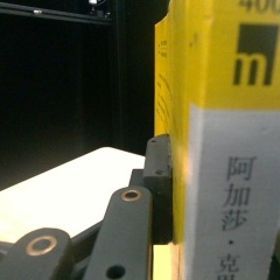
1. Which sits closer to the camera, the spot at (82,131) or the spot at (97,211), in this frame?
The spot at (97,211)
2. depth check: the spot at (27,264) beyond the spot at (57,12)? (Y/N)
N
3. Guess how far the spot at (22,190) is from the lens.
0.57 m
4. Tell which is farther away: the spot at (88,131) or the spot at (41,52).
The spot at (88,131)
